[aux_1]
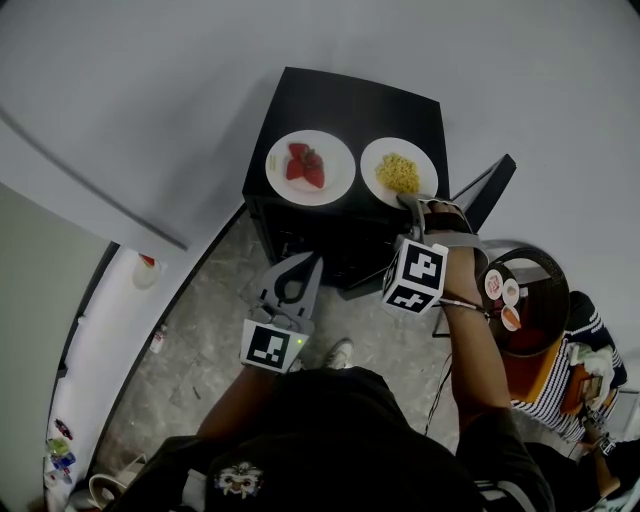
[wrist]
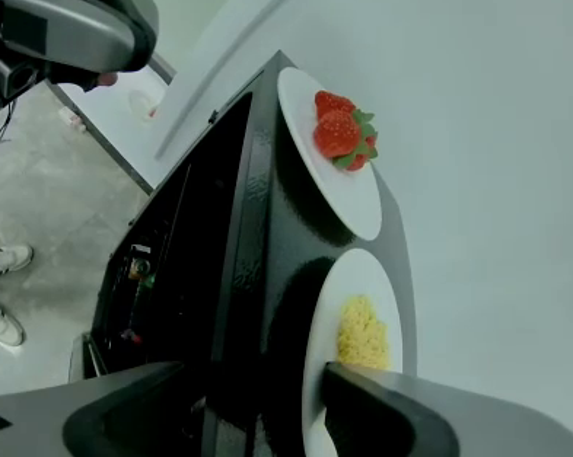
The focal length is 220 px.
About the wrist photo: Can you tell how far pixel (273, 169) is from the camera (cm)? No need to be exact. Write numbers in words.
Twelve centimetres

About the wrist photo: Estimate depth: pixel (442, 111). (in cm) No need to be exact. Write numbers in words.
Forty-seven centimetres

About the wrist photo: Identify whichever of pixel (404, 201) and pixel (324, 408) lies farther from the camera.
Pixel (404, 201)

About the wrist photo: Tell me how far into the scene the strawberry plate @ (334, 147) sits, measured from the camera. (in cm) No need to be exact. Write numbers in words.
Fifteen centimetres

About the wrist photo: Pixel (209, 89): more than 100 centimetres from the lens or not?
No

